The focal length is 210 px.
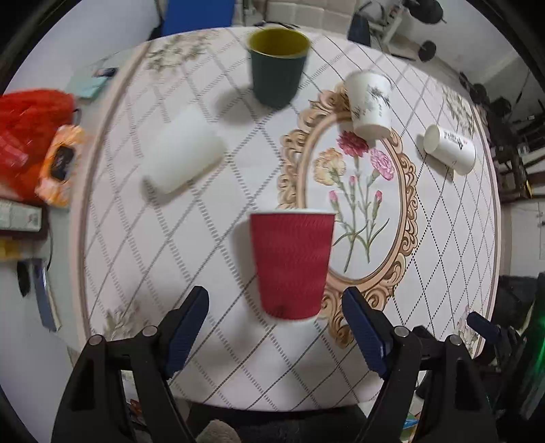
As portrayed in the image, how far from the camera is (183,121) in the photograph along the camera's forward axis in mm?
192

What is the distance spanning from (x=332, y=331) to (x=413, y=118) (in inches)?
16.60

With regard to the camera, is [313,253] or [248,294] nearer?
[313,253]

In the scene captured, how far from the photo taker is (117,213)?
10.01 inches

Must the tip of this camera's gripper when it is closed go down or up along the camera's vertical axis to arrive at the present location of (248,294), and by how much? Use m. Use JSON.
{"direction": "down", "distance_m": 0.050}

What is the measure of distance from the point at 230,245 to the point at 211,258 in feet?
0.10

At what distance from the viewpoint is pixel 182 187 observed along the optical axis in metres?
0.26

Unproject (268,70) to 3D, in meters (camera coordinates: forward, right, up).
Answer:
(0.195, -0.005, 0.188)

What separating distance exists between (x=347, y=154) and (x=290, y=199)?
11.5 cm

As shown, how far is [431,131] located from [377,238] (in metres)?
0.24

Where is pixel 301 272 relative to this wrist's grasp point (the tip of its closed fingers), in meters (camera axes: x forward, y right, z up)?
(0.067, 0.027, -0.007)

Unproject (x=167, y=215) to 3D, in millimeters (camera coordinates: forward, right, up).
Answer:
(260, -145, 19)

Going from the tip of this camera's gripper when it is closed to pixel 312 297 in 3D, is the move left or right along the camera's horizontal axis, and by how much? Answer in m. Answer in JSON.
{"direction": "right", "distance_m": 0.042}

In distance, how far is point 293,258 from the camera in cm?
19.4

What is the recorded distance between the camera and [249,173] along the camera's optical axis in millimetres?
272

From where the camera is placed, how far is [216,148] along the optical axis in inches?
8.95

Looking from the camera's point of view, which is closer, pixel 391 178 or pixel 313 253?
pixel 313 253

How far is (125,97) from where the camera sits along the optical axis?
0.27 metres

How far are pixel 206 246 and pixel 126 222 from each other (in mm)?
135

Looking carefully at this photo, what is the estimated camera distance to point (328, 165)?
0.920 feet

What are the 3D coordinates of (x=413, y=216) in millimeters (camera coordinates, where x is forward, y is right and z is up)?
(287, 231, 20)

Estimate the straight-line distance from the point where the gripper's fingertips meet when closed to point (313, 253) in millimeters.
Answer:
75

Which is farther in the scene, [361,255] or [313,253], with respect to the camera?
[361,255]

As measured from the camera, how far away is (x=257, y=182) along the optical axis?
0.893ft

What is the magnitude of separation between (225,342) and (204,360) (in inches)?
1.86
